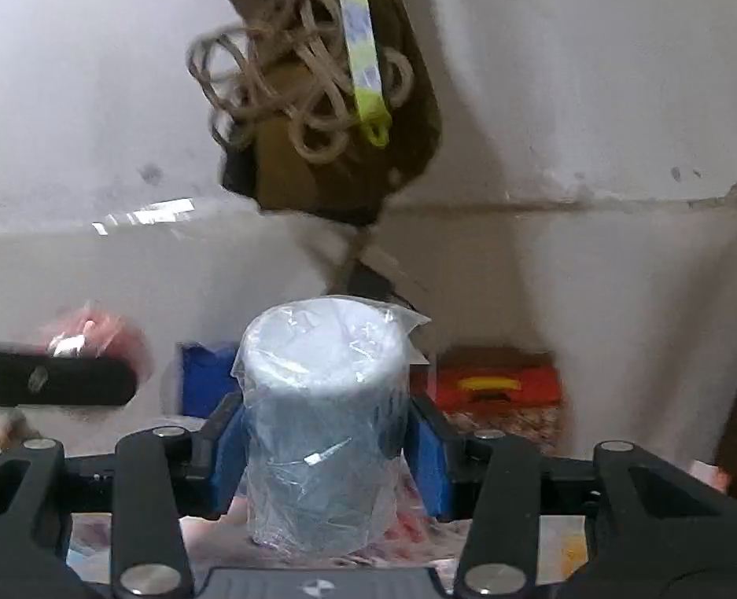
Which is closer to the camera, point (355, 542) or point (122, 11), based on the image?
point (355, 542)

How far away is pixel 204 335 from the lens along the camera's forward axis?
37.01 inches

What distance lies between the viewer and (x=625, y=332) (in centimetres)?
97.2

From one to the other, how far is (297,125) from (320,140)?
0.106ft

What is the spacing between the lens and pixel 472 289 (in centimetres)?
94.7

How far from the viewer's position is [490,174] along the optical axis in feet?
3.010

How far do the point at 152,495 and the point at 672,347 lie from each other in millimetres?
1085

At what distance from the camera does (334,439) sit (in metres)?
0.117

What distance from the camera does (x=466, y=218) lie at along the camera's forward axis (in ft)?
3.038

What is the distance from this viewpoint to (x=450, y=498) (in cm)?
9.6

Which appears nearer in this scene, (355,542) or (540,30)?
(355,542)

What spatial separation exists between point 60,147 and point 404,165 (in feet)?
1.970

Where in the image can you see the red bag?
(91,340)

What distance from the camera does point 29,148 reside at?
34.29 inches

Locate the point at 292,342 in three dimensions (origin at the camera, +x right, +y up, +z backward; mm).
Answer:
(-16, -9, -123)

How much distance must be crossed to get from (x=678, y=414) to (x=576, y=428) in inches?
8.81

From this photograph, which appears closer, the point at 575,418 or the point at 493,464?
the point at 493,464

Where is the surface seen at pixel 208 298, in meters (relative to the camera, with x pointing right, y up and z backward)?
(-0.260, 0.001, -0.929)
